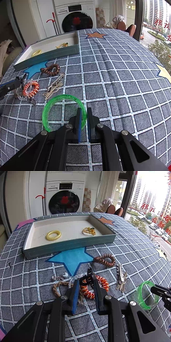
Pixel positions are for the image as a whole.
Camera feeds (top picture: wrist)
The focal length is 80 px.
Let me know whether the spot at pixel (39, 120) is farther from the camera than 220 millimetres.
No
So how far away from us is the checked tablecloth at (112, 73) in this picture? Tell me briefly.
The range from the camera to the checked tablecloth at (112, 73) is 19.2 centimetres.
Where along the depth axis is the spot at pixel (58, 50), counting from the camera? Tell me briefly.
The spot at pixel (58, 50) appears at a camera distance of 24.1 centimetres.
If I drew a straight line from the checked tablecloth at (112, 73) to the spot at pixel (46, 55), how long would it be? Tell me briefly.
From the checked tablecloth at (112, 73) to the spot at pixel (46, 55) it is 22.1 centimetres.
